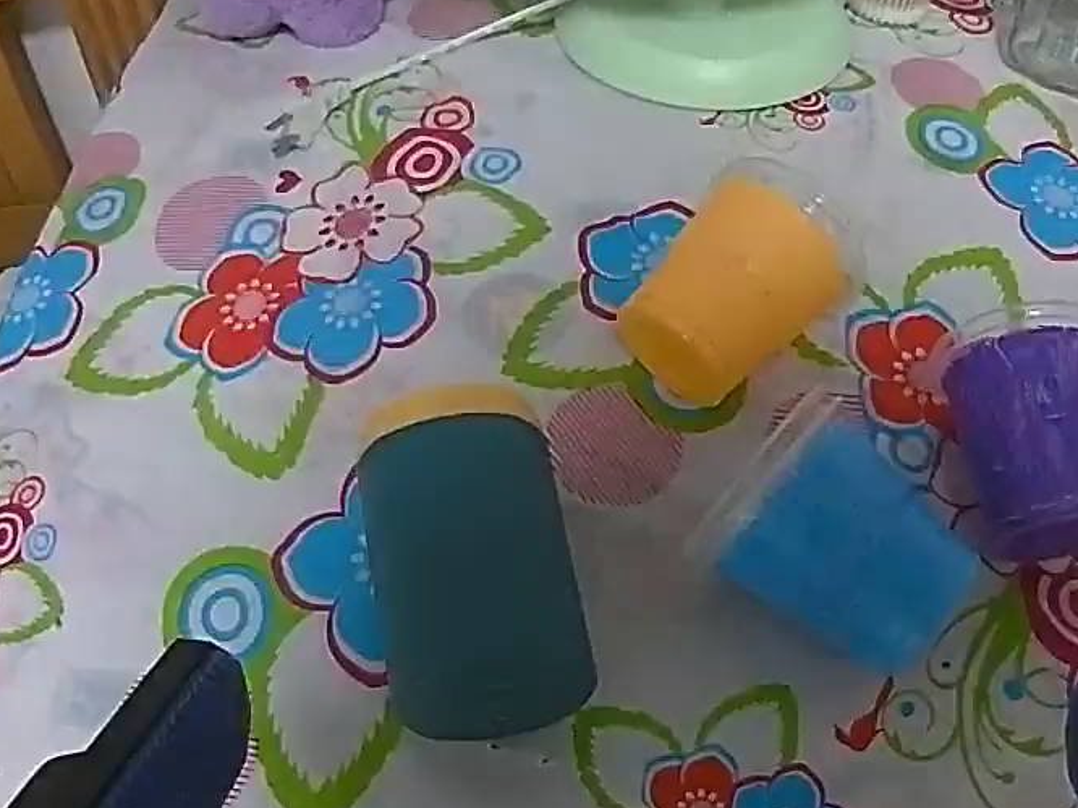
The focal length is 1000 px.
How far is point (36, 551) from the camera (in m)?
0.343
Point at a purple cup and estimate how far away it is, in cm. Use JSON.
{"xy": [1033, 438], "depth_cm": 33.6}
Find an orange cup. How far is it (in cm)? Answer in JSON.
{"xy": [730, 289], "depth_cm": 37.5}
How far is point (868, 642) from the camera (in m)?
0.309
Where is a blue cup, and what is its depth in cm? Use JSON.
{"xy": [839, 543], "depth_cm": 30.5}
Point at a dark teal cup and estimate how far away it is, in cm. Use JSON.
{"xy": [475, 567], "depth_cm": 29.9}
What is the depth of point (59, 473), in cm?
36.6
